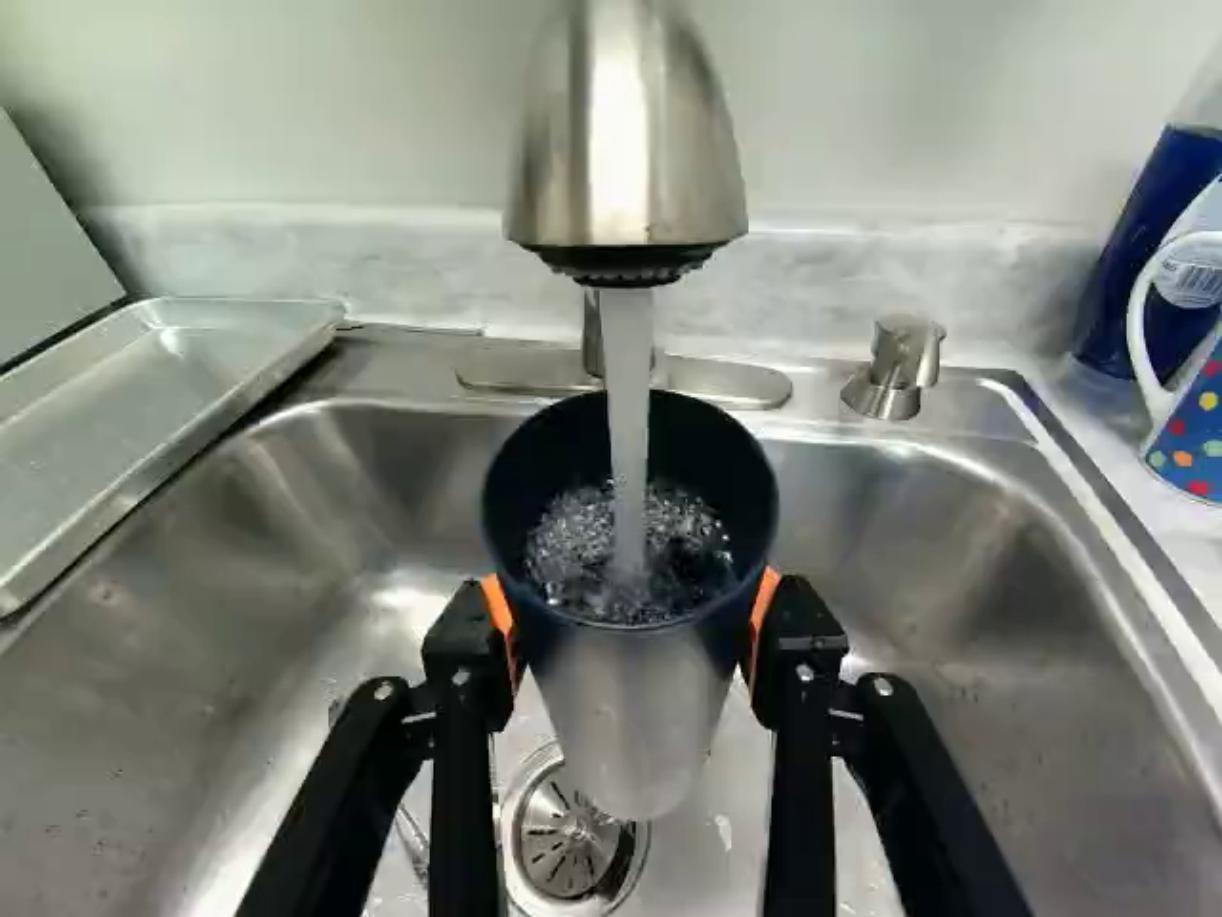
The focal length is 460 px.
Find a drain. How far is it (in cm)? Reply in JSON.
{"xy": [568, 841], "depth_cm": 32.9}
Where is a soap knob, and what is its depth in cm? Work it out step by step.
Position in the image: (894, 365)
Opposite edges: (871, 355), (932, 386)
Span in pixels = sqrt((932 - 871)^2 + (386 - 355)^2) = 68 px
Physical span ≈ 4.5 cm
Distance from the camera = focal length * physical span / span in pixels = 460 * 4.5 / 68 = 30.4 cm
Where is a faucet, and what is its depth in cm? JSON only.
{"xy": [631, 144], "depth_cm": 8.1}
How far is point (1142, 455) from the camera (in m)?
0.284
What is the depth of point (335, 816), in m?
0.089
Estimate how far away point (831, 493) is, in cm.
32.8
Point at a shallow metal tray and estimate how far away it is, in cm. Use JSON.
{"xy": [163, 392], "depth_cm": 35.8}
